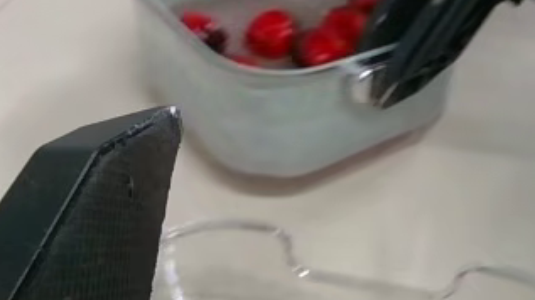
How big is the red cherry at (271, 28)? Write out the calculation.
Physical span: about 2.9 cm
Edges: (264, 55), (277, 10)
Span in the image = sqrt((277 - 264)^2 + (55 - 10)^2) = 47 px
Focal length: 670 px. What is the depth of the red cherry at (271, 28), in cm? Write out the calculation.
Depth = focal length * physical span / span in the image = 670 * 2.9 / 47 = 41.3 cm
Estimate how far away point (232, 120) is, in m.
0.304
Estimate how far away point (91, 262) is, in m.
0.069
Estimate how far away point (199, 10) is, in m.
0.399
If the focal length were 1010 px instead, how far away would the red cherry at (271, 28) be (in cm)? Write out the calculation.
Depth = focal length * physical span / span in the image = 1010 * 2.9 / 47 = 62.3 cm
